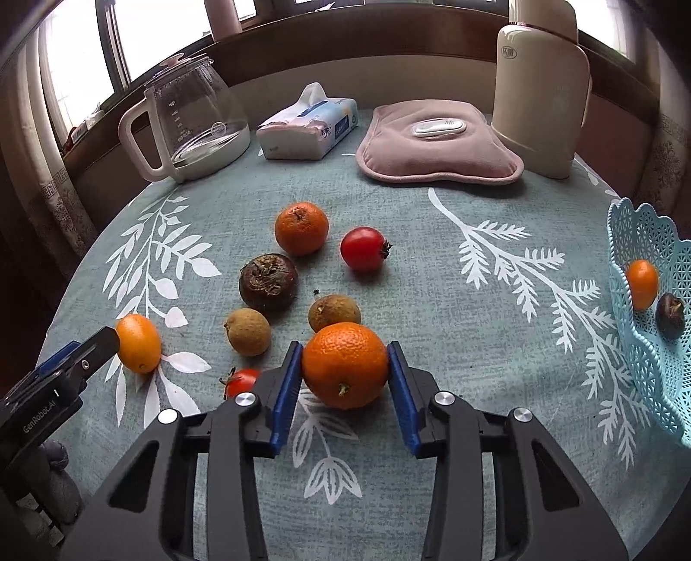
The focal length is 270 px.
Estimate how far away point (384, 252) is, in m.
0.163
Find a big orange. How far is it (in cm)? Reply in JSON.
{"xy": [344, 359], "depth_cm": 10.3}
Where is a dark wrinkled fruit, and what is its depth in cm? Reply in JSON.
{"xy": [270, 277], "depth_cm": 16.0}
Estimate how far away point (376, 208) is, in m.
0.212
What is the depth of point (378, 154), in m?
0.238
